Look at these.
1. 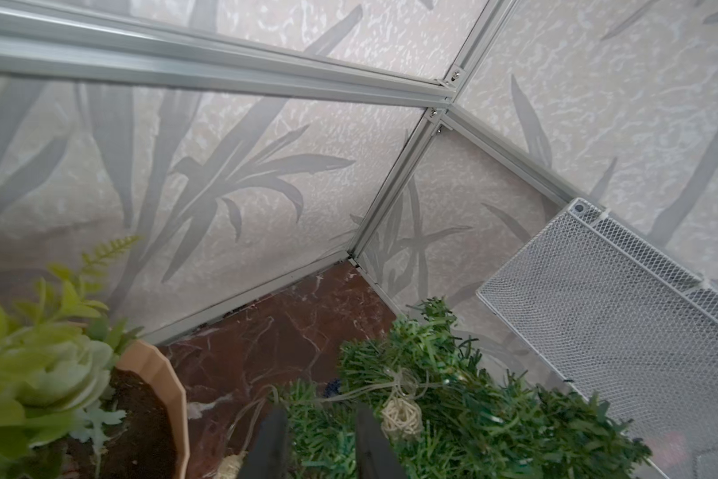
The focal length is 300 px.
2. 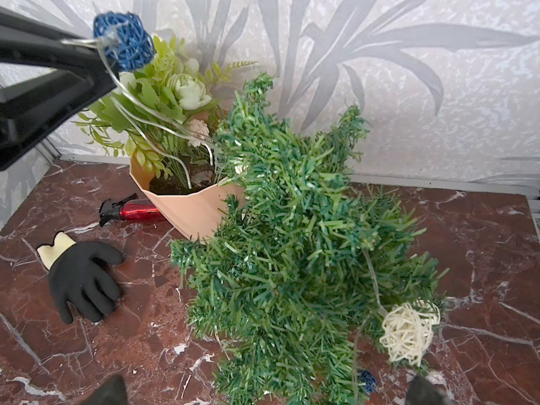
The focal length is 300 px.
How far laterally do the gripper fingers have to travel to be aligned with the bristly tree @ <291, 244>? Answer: 0.016 m to the right
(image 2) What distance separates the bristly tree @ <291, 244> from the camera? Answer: ~0.189 m
